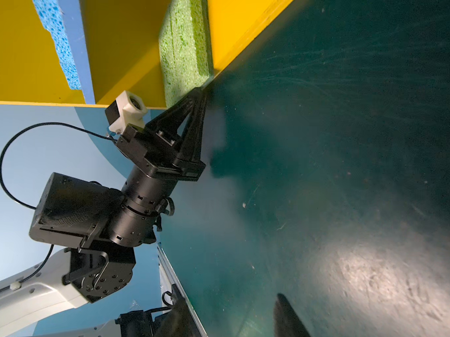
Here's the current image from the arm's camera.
The gap between the jaw tips and the green sponge is about 272 mm.
